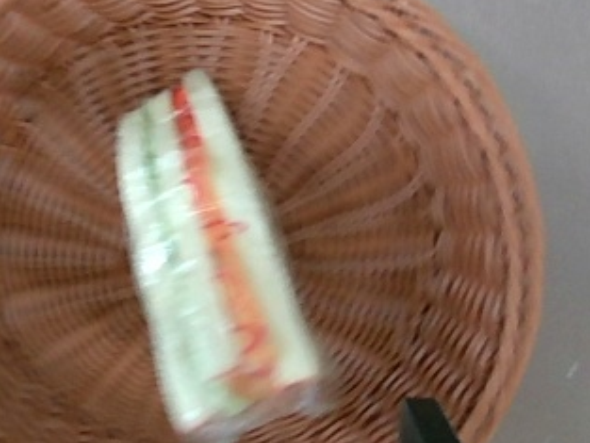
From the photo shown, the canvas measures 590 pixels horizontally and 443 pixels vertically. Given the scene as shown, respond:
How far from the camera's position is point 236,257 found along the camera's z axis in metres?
0.259

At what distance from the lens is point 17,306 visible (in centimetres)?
35.7

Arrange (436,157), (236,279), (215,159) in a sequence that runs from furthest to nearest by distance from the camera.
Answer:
(436,157)
(215,159)
(236,279)

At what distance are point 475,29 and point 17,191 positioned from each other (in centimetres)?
22.8

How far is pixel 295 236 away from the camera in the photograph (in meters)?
0.348

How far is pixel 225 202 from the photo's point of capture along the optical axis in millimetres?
272

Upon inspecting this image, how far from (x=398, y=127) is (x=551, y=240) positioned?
0.311 feet

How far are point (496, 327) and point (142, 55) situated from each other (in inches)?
7.68

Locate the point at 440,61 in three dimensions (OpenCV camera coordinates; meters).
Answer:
(0.055, -0.062, 0.282)

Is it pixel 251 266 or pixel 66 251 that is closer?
pixel 251 266

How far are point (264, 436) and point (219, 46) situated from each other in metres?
0.192

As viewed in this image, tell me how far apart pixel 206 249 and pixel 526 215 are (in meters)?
0.130

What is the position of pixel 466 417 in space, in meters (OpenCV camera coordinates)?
(0.073, 0.084, 0.326)

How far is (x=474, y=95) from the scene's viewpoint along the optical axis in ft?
0.942

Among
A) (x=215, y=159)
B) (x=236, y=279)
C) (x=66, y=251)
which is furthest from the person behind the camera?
(x=66, y=251)

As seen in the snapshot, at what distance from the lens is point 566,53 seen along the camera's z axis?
0.333 meters

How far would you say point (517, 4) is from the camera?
0.327 metres

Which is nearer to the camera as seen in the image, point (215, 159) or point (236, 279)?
point (236, 279)

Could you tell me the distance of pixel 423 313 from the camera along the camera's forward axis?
1.168 ft

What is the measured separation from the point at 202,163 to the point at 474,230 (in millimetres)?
122

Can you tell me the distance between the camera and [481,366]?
1.064ft

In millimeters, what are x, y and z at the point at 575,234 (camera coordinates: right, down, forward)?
(132, 6, 357)
